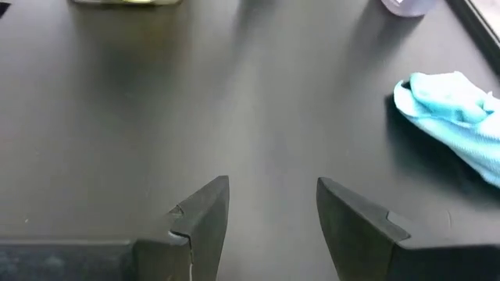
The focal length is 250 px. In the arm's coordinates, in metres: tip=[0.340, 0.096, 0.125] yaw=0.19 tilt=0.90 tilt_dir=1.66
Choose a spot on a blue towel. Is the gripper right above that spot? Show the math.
Blue towel: pixel (448, 108)
Where the gripper would land: (245, 239)
Error right in the picture: about 0.236 m
Error up in the picture: about 0.147 m
Picture right, in the arm's axes = (cos(yaw), sin(yaw)) = (cos(0.19), sin(0.19)) = (0.982, 0.189)
Picture up, in the arm's axes = (-sin(yaw), cos(yaw)) = (-0.189, 0.982)
Move = error right * picture right + error up * picture up = 0.236 * (0.982, 0.189) + 0.147 * (-0.189, 0.982) = (0.204, 0.189) m
Goal = tip + move = (0.340, 0.096) + (0.204, 0.189) = (0.544, 0.285) m
Length of the move = sqrt(0.204^2 + 0.189^2) = 0.278 m
Lined up (within 0.02 m)? 0.278 >= 0.02, so no
